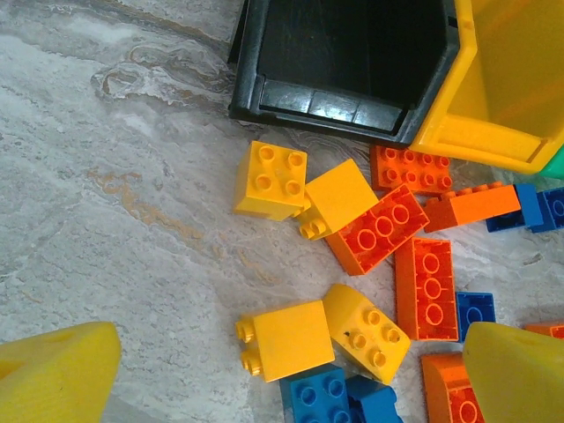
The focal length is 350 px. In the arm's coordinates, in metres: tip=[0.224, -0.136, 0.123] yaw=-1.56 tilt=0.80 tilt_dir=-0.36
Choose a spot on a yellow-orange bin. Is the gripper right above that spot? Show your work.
Yellow-orange bin: pixel (511, 79)
Where the gripper would land: (221, 326)
Gap right in the image: about 0.224 m
Gap up in the image: about 0.194 m
Image right, in the arm's axes = (cos(yaw), sin(yaw)) = (cos(-1.56), sin(-1.56)) = (0.011, -1.000)
Image up, in the arm's axes = (-sin(yaw), cos(yaw)) = (1.000, 0.011)
Move = gap right * image right + gap up * image up = 0.224 * (0.011, -1.000) + 0.194 * (1.000, 0.011) = (0.196, -0.222) m
New position = tip + move = (0.224, -0.136) + (0.196, -0.222) = (0.420, -0.358) m
Distance to move = sqrt(0.196^2 + (-0.222)^2) = 0.296 m
Lined up (within 0.02 m)? 0.296 >= 0.02, so no
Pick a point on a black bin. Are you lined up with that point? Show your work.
Black bin: pixel (352, 53)
Where the gripper would land: (221, 326)
Gap right in the image: about 0.088 m
Gap up in the image: about 0.200 m
Image right, in the arm's axes = (cos(yaw), sin(yaw)) = (cos(-1.56), sin(-1.56)) = (0.011, -1.000)
Image up, in the arm's axes = (-sin(yaw), cos(yaw)) = (1.000, 0.011)
Move = gap right * image right + gap up * image up = 0.088 * (0.011, -1.000) + 0.200 * (1.000, 0.011) = (0.201, -0.086) m
New position = tip + move = (0.224, -0.136) + (0.201, -0.086) = (0.425, -0.222) m
Distance to move = sqrt(0.201^2 + (-0.086)^2) = 0.219 m
Lined up (within 0.02 m)? 0.219 >= 0.02, so no
